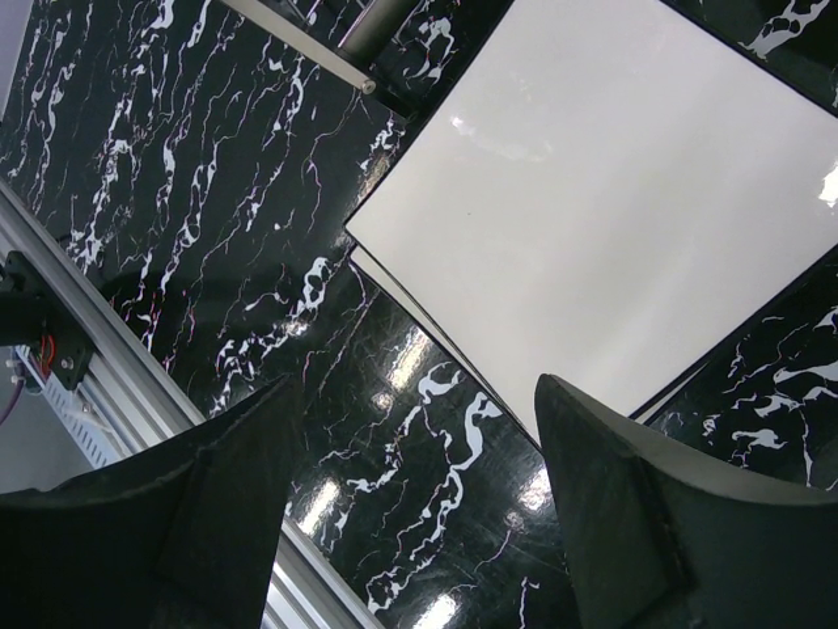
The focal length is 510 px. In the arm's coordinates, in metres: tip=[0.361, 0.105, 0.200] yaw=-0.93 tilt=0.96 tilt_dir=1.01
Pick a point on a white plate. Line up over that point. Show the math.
White plate: at (616, 197)
Where the gripper would land: (555, 351)
Offset right in the image ≈ 0.035 m
Offset up in the image ≈ 0.085 m
Image right, in the arm's axes = (cos(yaw), sin(yaw)) = (cos(-0.93), sin(-0.93)) = (0.598, -0.802)
Image up, in the arm's axes = (-sin(yaw), cos(yaw)) = (0.802, 0.598)
Move = offset right · image right + offset up · image up = 0.035 · (0.598, -0.802) + 0.085 · (0.802, 0.598) = (0.089, 0.023) m
Goal = tip + move = (0.361, 0.105) + (0.089, 0.023) = (0.450, 0.128) m
Distance to move = √(0.089² + 0.023²) = 0.092 m
Already lined up (within 0.02 m)? 0.092 ≥ 0.02, so no
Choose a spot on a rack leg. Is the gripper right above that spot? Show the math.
Rack leg: at (367, 33)
Where the gripper would land: (555, 351)
Offset right in the image ≈ -0.094 m
Offset up in the image ≈ 0.185 m
Image right, in the arm's axes = (cos(yaw), sin(yaw)) = (cos(-0.93), sin(-0.93)) = (0.598, -0.802)
Image up, in the arm's axes = (-sin(yaw), cos(yaw)) = (0.802, 0.598)
Move = offset right · image right + offset up · image up = -0.094 · (0.598, -0.802) + 0.185 · (0.802, 0.598) = (0.092, 0.186) m
Goal = tip + move = (0.361, 0.105) + (0.092, 0.186) = (0.453, 0.291) m
Distance to move = √(0.092² + 0.186²) = 0.208 m
Lined up (within 0.02 m)? 0.208 ≥ 0.02, so no
